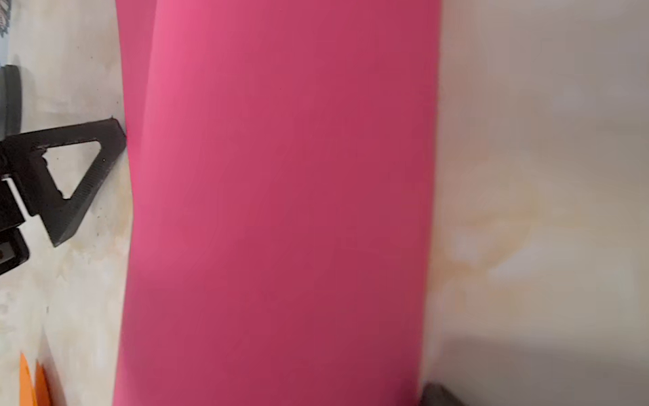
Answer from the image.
Q1. The point at [406, 259] from the point at [603, 344], distance, in millimetres? Roughly is fine. Digits only.
A1. 32

Q2. The point at [515, 210] from the point at [620, 229], distance, in millimetres? Roughly is fine. Digits only.
A2. 15

Q3. The point at [631, 25] from the point at [96, 184], distance, in millimetres? Roughly is fine. Digits only.
A3. 213

Q4. Is the point at [406, 259] nearer to the point the photo was taken from than the point at [96, 184]? Yes or no?
A4. Yes.

Q5. 50 mm — is the point at [631, 25] closer than that to the camera? Yes or no?
A5. No.

Q6. Which has the larger distance to the camera, the point at [620, 229] or the point at [424, 349]?
A6. point at [424, 349]

Q7. From the camera's point of view, is the point at [603, 344] more than 60 mm away? Yes or no?
A7. Yes.

Q8. What distance separates the point at [515, 210] from the camera, in millimetres? Roughly is fine. Digits only.
A8. 97

